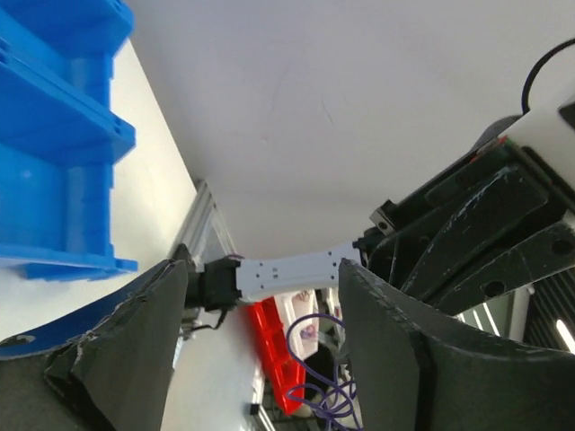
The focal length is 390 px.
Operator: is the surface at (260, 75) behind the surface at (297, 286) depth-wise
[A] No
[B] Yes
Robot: B
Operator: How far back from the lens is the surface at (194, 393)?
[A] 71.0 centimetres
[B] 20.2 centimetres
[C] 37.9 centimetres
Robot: A
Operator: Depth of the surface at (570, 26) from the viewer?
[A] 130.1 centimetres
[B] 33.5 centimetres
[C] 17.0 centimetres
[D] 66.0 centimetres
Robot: D
